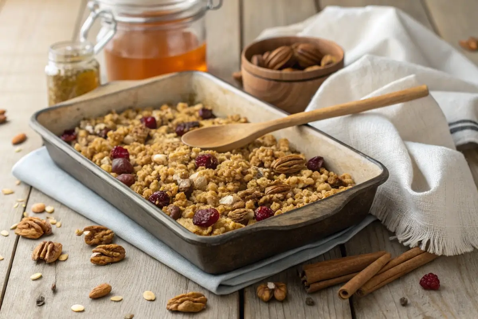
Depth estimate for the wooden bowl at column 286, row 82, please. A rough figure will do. Approximately 105 centimeters
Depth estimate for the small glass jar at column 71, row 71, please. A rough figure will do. Approximately 106 centimeters
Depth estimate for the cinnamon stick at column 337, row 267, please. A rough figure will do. Approximately 83 centimeters
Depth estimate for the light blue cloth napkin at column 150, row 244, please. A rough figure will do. Approximately 86 centimeters
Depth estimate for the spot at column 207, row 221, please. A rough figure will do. Approximately 82 centimeters
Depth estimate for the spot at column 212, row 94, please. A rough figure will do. Approximately 106 centimeters
